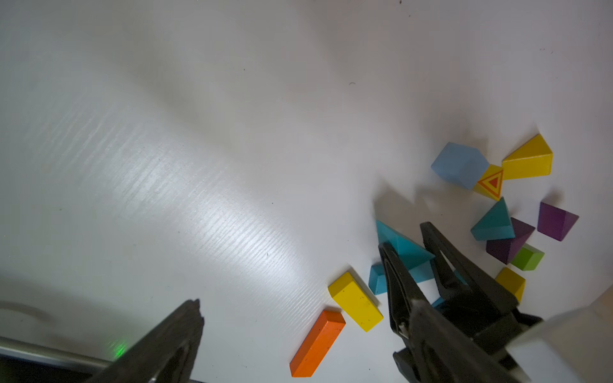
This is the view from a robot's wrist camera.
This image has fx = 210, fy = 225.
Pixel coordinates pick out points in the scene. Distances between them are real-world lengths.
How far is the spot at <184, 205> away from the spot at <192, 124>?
58 millimeters
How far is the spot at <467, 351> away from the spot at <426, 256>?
151 millimeters
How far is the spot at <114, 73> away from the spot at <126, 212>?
85 millimeters
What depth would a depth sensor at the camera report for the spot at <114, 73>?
125 millimeters
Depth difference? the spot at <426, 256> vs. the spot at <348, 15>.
52 millimeters
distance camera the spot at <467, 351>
67 millimeters
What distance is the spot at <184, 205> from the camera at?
164 millimeters
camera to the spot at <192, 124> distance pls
146 millimeters
